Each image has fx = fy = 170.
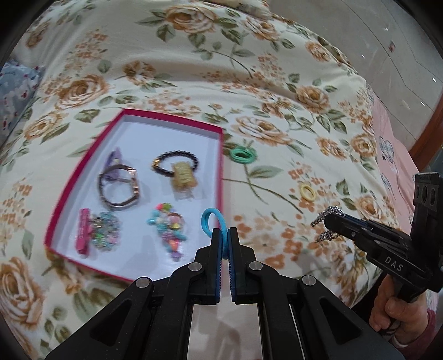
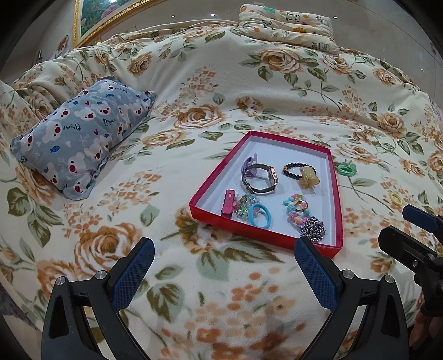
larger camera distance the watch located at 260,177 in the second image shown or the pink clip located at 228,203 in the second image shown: The watch.
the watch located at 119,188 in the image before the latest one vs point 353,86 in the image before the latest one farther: Point 353,86 in the image before the latest one.
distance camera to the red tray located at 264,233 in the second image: 7.8in.
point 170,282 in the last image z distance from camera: 7.2in.
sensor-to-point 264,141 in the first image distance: 14.7in.
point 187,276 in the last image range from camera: 7.3in.
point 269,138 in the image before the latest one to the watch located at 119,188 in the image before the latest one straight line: 13.1in.
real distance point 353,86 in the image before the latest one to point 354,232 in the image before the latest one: 34.0in.
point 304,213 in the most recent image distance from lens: 9.1in.
